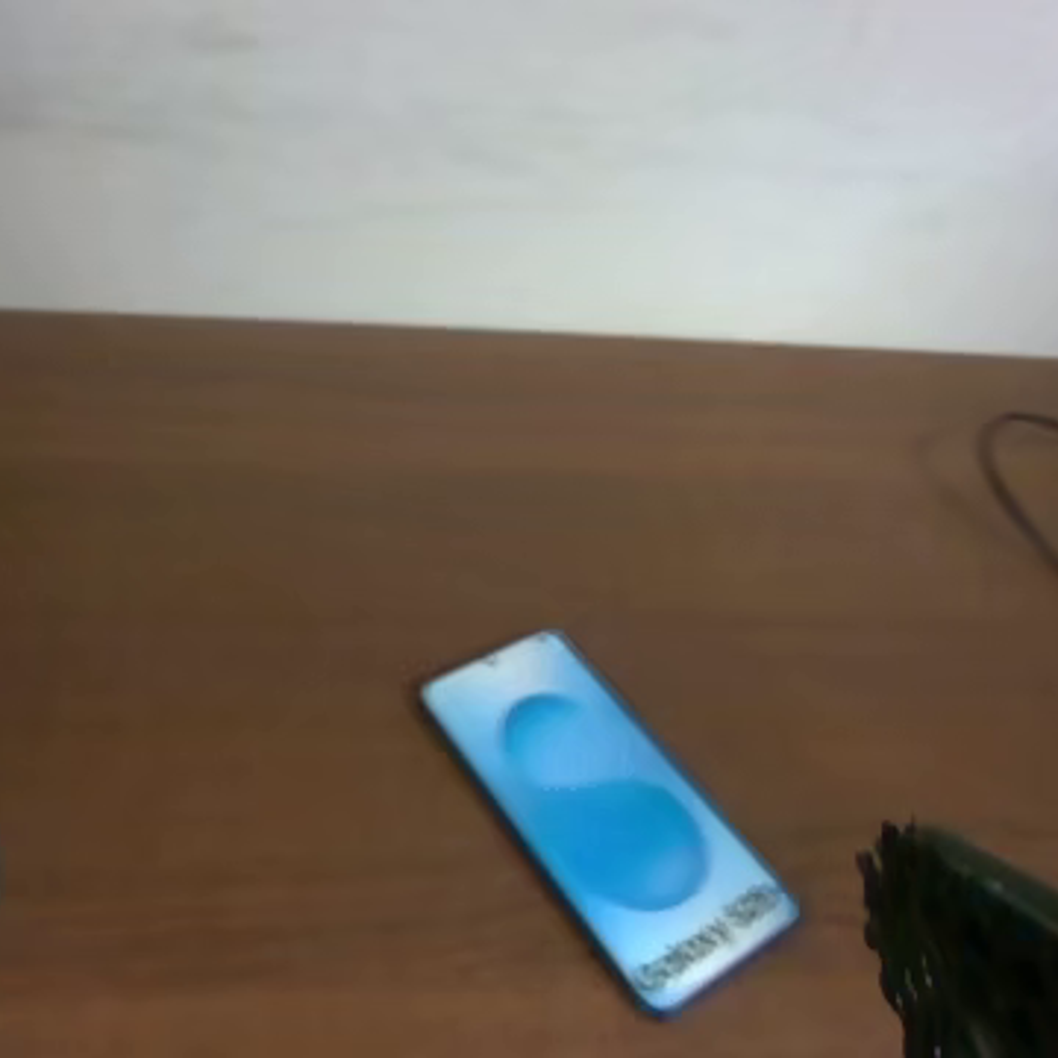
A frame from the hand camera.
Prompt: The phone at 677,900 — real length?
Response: About 0.155 metres.

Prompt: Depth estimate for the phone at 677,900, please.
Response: Around 0.348 metres.

